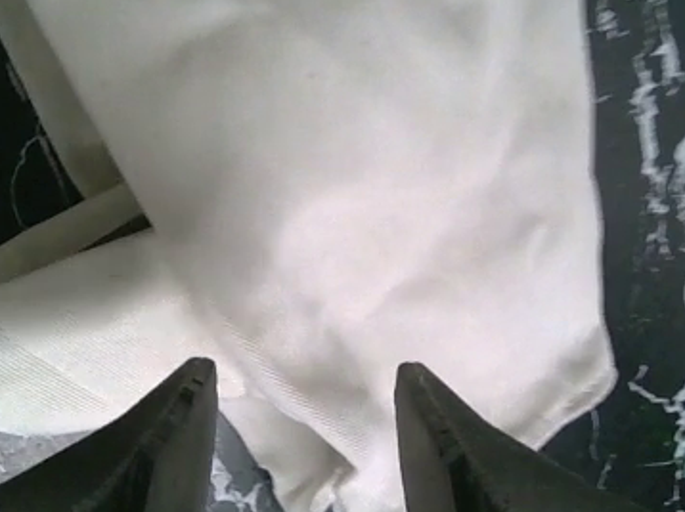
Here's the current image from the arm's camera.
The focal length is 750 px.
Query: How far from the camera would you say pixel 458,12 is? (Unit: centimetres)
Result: 18.6 centimetres
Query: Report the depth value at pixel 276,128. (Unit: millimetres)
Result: 157 millimetres
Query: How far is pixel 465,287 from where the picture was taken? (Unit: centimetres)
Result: 21.7 centimetres
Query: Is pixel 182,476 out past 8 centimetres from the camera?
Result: Yes
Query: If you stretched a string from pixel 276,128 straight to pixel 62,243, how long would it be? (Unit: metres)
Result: 0.053 metres
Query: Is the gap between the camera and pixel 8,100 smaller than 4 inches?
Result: No
